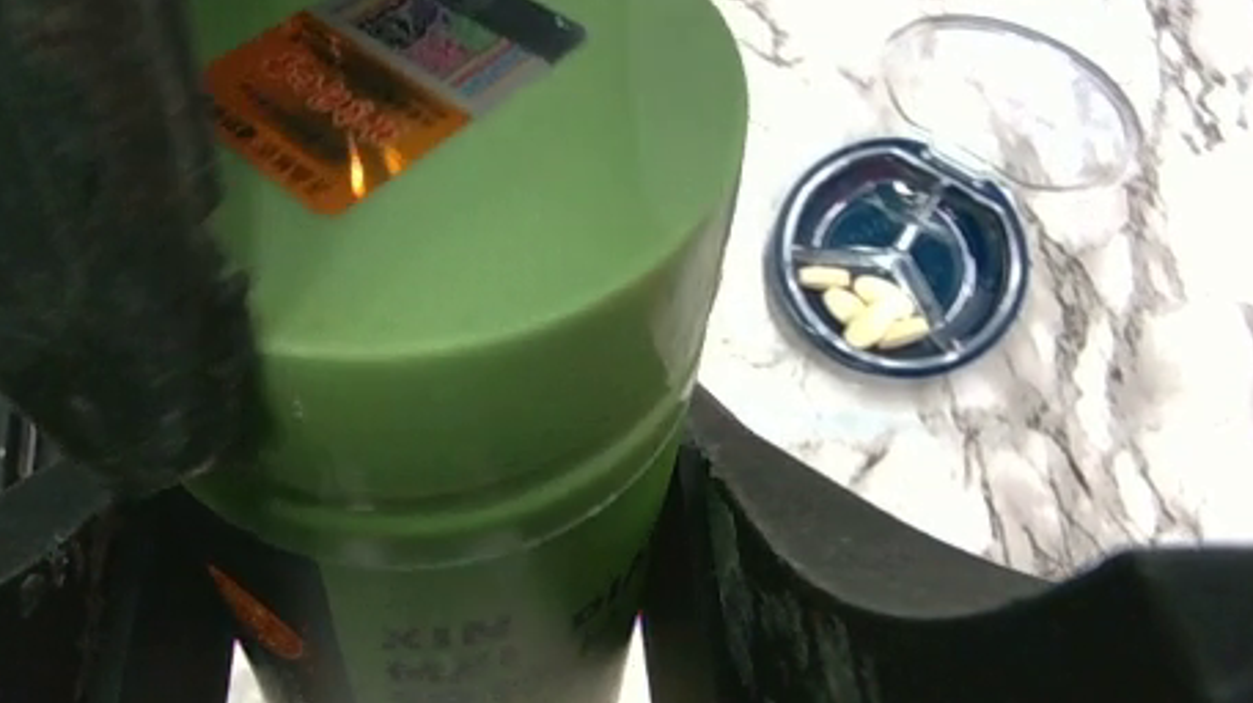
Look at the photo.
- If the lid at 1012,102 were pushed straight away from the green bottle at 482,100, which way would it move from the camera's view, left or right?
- right
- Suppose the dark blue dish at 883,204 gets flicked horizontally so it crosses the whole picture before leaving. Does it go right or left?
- left
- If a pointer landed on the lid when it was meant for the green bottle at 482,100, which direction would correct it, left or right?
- left
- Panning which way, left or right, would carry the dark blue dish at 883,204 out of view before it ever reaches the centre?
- left
